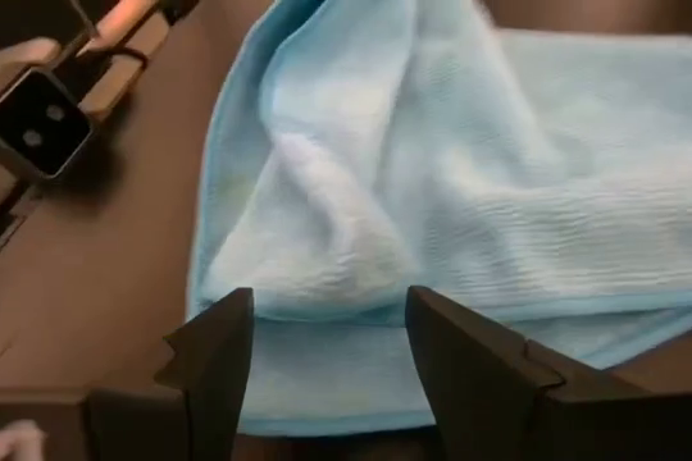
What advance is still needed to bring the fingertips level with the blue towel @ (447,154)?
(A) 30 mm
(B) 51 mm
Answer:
B
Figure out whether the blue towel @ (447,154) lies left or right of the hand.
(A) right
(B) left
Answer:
A
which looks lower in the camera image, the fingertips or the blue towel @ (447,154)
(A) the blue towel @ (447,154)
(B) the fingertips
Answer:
B
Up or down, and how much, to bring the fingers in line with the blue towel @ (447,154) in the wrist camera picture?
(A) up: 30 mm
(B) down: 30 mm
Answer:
A
